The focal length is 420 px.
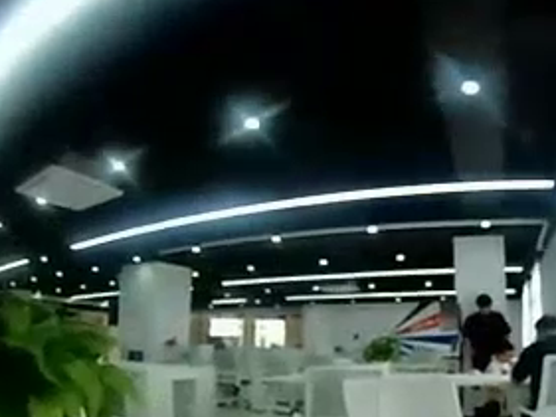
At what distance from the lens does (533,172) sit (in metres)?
3.34

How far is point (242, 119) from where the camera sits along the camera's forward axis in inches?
125.62

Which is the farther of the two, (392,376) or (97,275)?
(97,275)

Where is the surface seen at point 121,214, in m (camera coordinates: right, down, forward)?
(-1.757, -0.017, 4.501)

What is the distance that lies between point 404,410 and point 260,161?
9.017 ft

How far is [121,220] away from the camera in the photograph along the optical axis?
181.33 inches

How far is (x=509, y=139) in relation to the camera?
118.94 inches

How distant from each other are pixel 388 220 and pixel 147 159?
262.5cm

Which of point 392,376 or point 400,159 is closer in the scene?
point 392,376

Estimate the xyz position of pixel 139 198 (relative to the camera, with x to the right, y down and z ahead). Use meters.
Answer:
(-1.446, -0.163, 4.231)

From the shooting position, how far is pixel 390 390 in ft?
3.92

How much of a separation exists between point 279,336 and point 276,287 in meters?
0.60

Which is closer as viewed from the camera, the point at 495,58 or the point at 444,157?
the point at 495,58

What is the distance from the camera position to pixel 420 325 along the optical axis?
4384 mm

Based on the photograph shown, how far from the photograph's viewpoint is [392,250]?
5.00 metres

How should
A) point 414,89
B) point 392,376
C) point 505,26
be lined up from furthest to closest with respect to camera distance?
point 414,89, point 505,26, point 392,376

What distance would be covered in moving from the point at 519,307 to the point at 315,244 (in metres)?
2.75

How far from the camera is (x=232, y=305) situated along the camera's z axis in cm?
497.4

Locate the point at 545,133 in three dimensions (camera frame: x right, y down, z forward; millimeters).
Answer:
(2055, -729, 2851)

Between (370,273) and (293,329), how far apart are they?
1156 millimetres

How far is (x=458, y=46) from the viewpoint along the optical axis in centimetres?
232.3

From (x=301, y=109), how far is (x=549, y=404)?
2.56 meters

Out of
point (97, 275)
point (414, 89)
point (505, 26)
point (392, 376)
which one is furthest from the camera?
point (97, 275)
